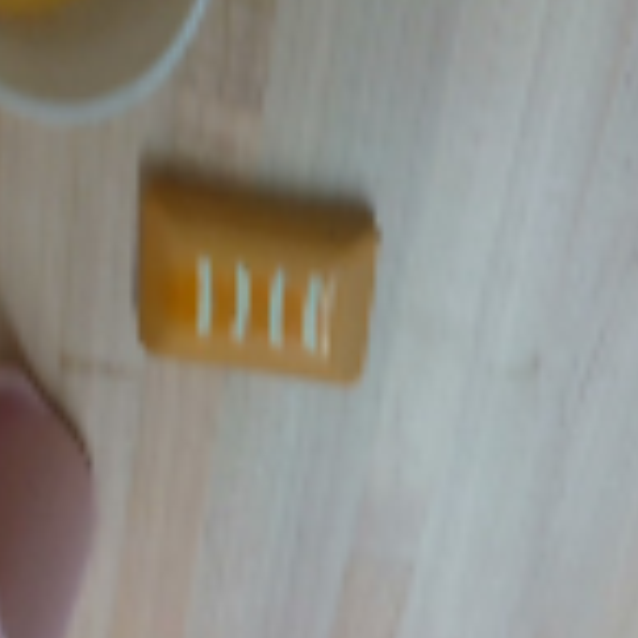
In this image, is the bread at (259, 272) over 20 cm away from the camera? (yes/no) yes
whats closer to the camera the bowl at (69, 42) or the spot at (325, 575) the bowl at (69, 42)
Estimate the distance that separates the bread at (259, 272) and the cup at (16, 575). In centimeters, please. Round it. approximately 12 cm
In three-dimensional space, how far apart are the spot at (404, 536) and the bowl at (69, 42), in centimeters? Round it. approximately 21 cm
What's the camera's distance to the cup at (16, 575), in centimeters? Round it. approximately 28 cm
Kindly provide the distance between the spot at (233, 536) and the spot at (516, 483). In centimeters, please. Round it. approximately 13 cm
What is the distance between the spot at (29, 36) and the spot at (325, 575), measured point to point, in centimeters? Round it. approximately 21 cm
